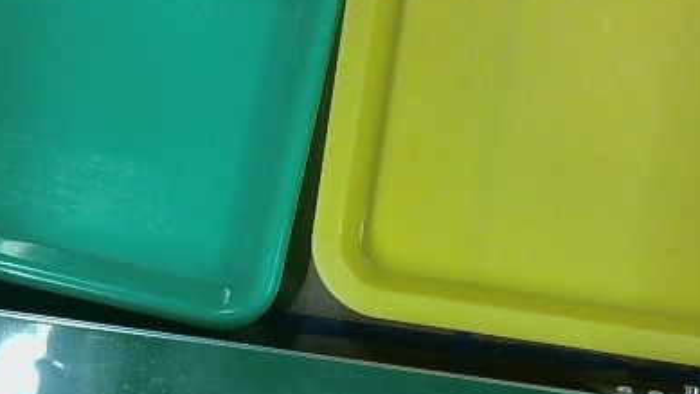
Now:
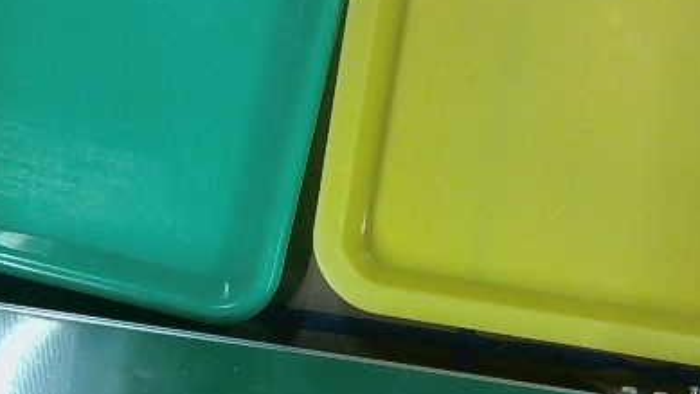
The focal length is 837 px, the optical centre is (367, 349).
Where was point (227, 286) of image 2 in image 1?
[228, 292]
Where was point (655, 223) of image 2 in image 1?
[649, 226]
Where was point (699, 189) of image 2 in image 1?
[691, 192]
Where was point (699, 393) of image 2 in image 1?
[693, 392]
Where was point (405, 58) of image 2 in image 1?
[400, 66]
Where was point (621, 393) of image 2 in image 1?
[617, 392]
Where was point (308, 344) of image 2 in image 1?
[308, 348]
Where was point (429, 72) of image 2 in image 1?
[424, 80]
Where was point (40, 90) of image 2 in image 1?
[42, 102]
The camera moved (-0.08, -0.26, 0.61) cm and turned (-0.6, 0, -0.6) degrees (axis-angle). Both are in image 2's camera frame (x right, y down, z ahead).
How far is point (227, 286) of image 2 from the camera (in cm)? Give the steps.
Same point in image 1: (228, 292)
Lens distortion: small
With the camera's turn undone = (228, 292) rotated by (0.6, 0, 0.6) degrees = (229, 282)
Disparity in y = 282 − 286 = -4 px, too small to triangulate
Depth by eye ≈ 42.0 cm
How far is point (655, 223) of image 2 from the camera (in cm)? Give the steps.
Same point in image 1: (649, 226)
Lens distortion: small
With the camera's turn undone = (649, 226) rotated by (0.6, 0, 0.6) degrees = (651, 220)
Disparity in x = 651 − 655 = -4 px, too small to triangulate
Depth by eye ≈ 43.1 cm
